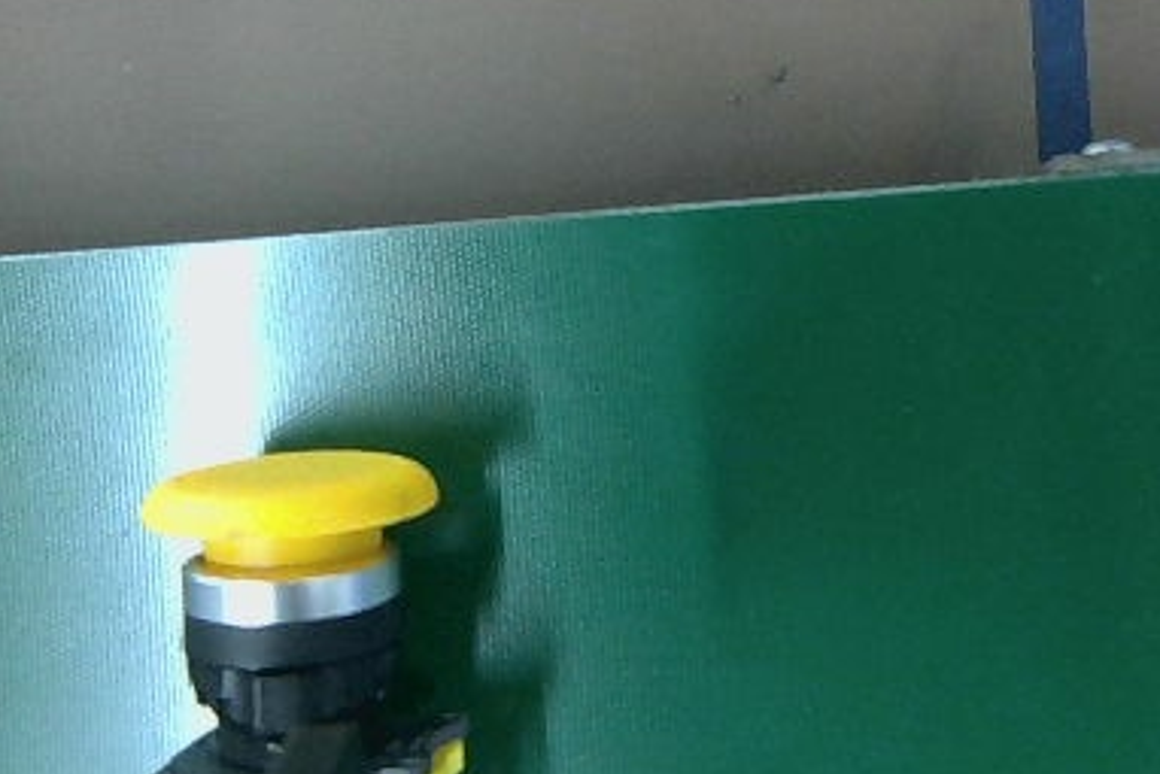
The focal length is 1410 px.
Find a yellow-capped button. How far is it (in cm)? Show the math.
Location: (274, 517)
Edges: (147, 523), (432, 504)
Span in the image = sqrt((432 - 147)^2 + (523 - 504)^2) = 286 px
Physical span: about 4.0 cm
Depth = focal length * physical span / span in the image = 1410 * 4.0 / 286 = 19.7 cm
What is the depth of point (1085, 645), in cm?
20.2
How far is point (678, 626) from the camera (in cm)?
20.9
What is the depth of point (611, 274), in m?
0.212
